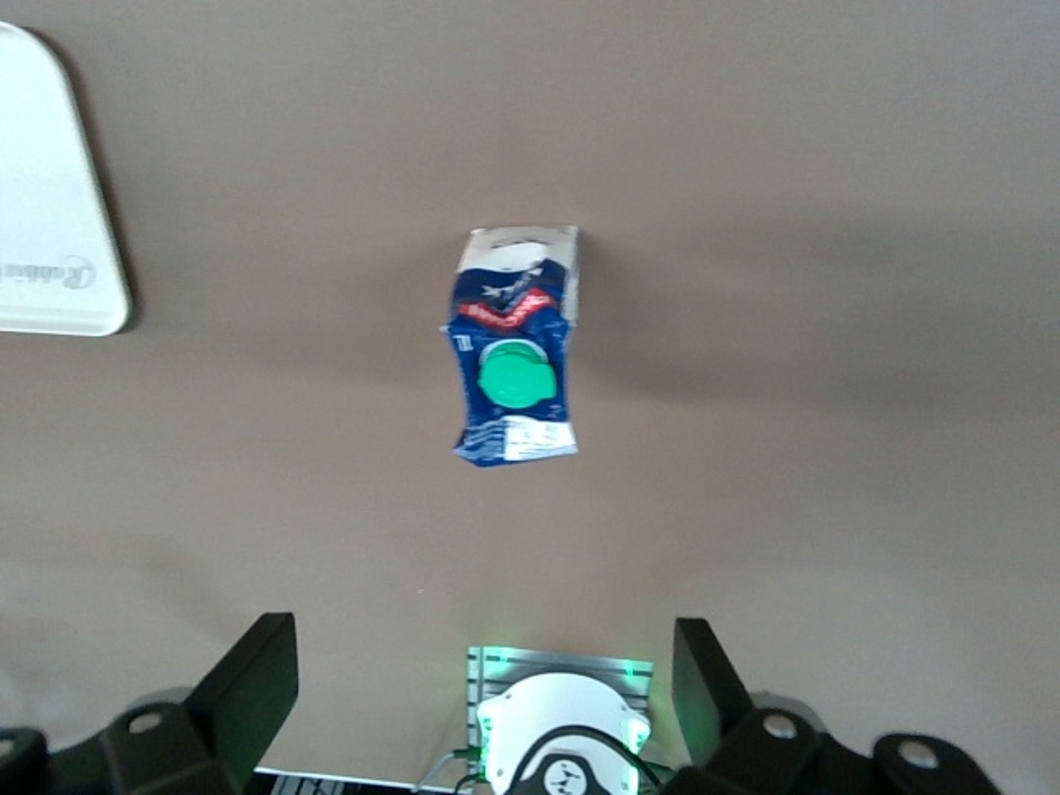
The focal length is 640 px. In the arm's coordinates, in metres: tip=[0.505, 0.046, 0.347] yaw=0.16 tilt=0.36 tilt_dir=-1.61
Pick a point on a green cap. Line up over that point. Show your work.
Green cap: pixel (517, 376)
Going straight down, the gripper lands at: (531, 380)
Error right in the picture ≈ -0.006 m
Error up in the picture ≈ 0.001 m
Picture right, in the arm's axes = (cos(yaw), sin(yaw)) = (cos(0.16), sin(0.16)) = (0.987, 0.159)
Picture up, in the arm's axes = (-sin(yaw), cos(yaw)) = (-0.159, 0.987)
Move = error right · picture right + error up · picture up = -0.006 · (0.987, 0.159) + 0.001 · (-0.159, 0.987) = (-0.006, 0.000) m
Target = tip + move = (0.505, 0.046) + (-0.006, 0.000) = (0.499, 0.046) m
Length of the move = √((-0.006)² + 0.000²) = 0.006 m
Lined up before moving (within 0.02 m)? 0.006 < 0.02, so yes
